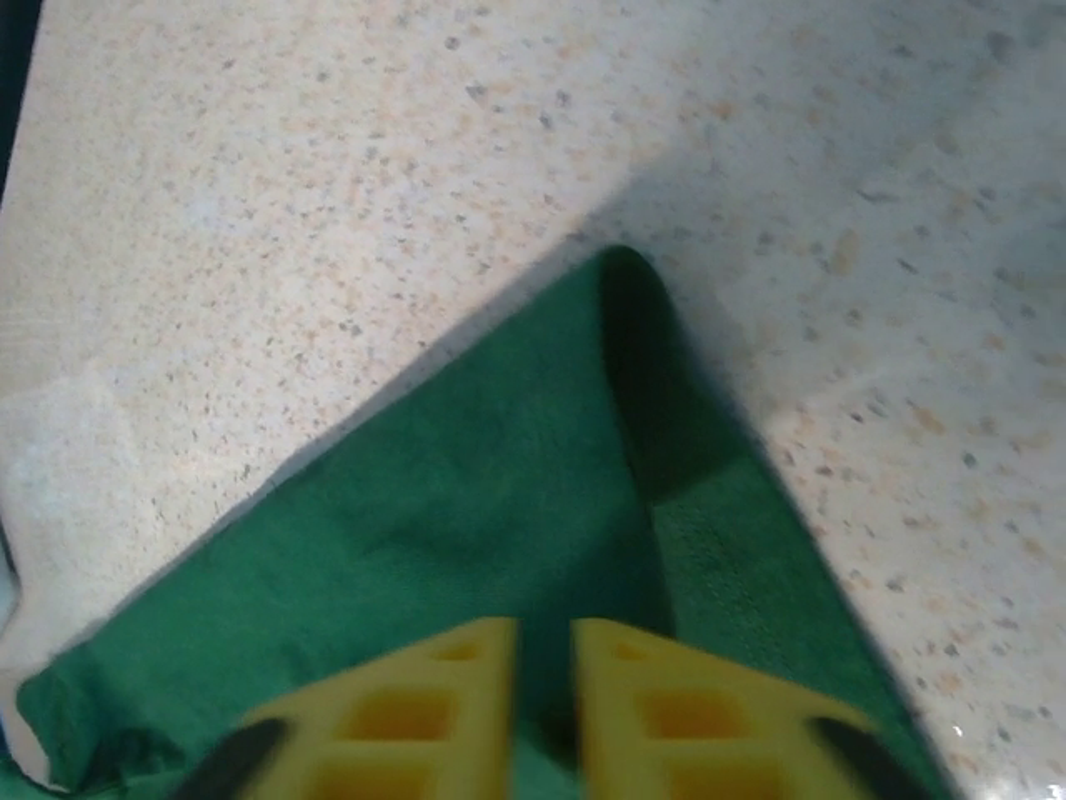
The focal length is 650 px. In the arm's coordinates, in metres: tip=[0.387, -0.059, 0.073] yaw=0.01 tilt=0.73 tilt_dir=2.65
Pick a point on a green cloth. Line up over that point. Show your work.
Green cloth: pixel (467, 500)
Spot straight below the gripper: (719, 535)
Offset right in the image: about -0.073 m
Offset up in the image: about -0.004 m
Image right, in the arm's axes = (cos(yaw), sin(yaw)) = (cos(0.01), sin(0.01)) = (1.000, 0.010)
Image up, in the arm's axes = (-sin(yaw), cos(yaw)) = (-0.010, 1.000)
Move = offset right * image right + offset up * image up = -0.073 * (1.000, 0.010) + (-0.004) * (-0.010, 1.000) = (-0.073, -0.005) m
New position = tip + move = (0.387, -0.059) + (-0.073, -0.005) = (0.314, -0.064) m
Distance to move = sqrt((-0.073)^2 + (-0.005)^2) = 0.073 m
Lined up already (within 0.02 m)? 0.073 >= 0.02, so no
